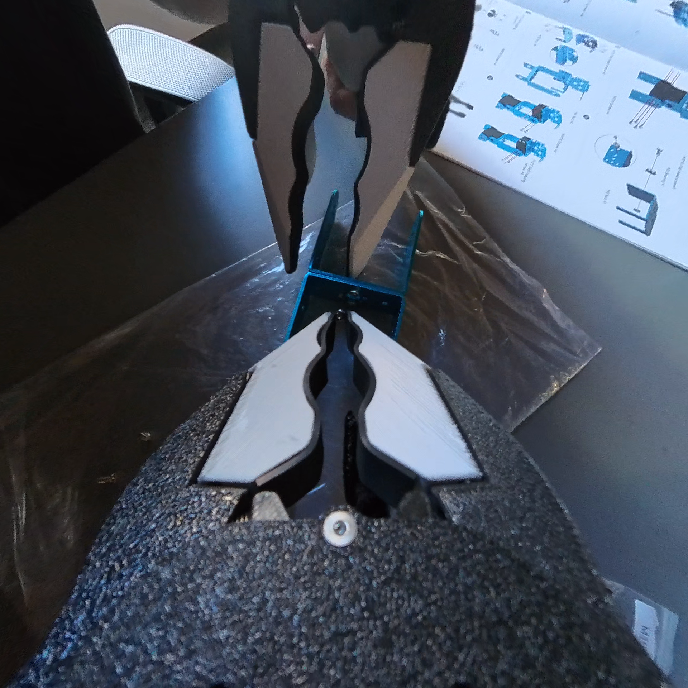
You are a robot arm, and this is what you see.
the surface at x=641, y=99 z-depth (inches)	10
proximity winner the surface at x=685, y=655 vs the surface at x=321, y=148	surface at x=685, y=655
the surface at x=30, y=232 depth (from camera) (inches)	7
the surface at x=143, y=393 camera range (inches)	6
